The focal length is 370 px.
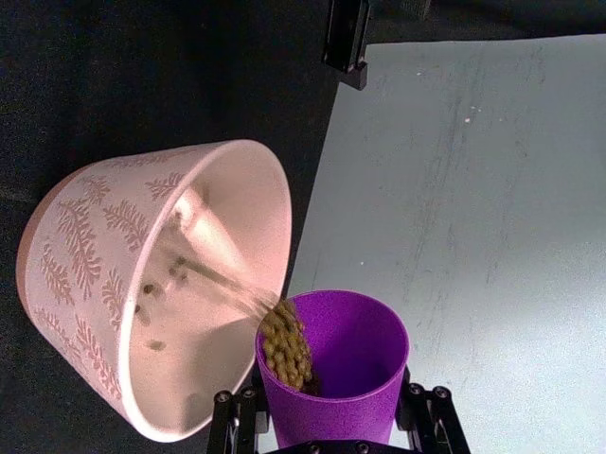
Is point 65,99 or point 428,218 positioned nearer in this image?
point 65,99

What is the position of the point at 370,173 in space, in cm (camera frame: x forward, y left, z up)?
(77.4, -14.2, 11.2)

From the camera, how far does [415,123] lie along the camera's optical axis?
0.759 metres

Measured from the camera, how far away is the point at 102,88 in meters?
0.173

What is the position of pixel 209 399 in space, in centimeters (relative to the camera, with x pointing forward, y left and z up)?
(18.4, 4.6, -8.6)

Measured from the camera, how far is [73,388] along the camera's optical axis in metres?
0.195

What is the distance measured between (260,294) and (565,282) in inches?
25.40

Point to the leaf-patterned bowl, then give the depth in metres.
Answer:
(85,237), 0.128 metres

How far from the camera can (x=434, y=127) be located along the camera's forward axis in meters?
0.747

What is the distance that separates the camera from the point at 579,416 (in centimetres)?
61.9

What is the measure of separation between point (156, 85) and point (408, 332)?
648 mm

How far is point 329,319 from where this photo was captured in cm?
15.9

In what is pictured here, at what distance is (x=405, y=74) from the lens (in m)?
0.778

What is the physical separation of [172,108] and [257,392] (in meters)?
0.167

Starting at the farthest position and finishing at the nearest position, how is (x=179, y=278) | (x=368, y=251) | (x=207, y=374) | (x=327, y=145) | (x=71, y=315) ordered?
(x=327, y=145) → (x=368, y=251) → (x=179, y=278) → (x=207, y=374) → (x=71, y=315)

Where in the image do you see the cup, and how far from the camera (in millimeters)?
[333, 364], 164 millimeters

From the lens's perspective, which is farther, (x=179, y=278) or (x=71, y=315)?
(x=179, y=278)

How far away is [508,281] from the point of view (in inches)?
26.61

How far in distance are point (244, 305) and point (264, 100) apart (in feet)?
0.615
